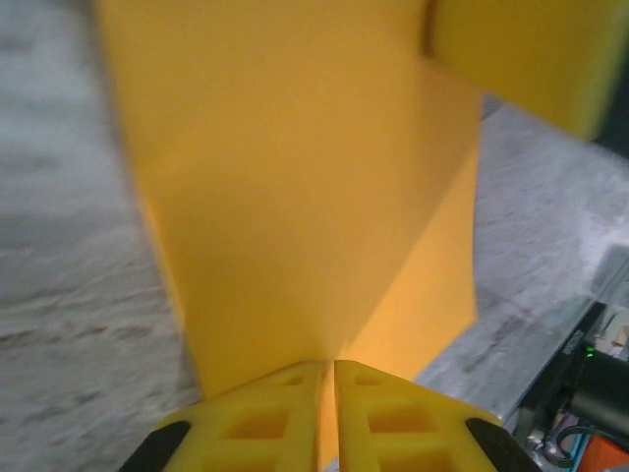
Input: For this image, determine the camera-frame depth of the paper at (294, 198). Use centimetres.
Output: 7.3 centimeters
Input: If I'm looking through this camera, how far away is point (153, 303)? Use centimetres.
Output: 5.9 centimeters
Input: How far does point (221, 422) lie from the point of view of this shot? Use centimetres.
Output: 6.5 centimeters
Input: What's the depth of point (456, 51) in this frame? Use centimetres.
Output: 8.0 centimeters
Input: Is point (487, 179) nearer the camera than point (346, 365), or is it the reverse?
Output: Point (346, 365)
